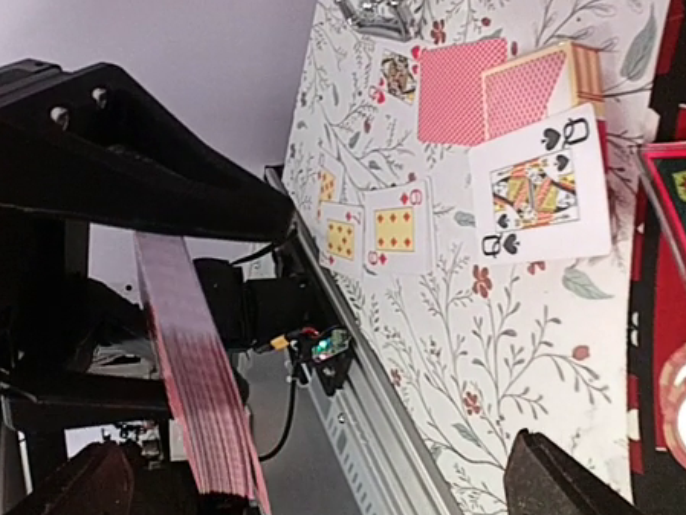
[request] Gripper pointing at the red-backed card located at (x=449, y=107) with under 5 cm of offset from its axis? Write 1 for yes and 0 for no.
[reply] 0
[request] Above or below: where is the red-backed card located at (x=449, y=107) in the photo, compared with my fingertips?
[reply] above
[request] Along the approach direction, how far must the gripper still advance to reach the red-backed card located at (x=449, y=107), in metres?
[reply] 0.250 m
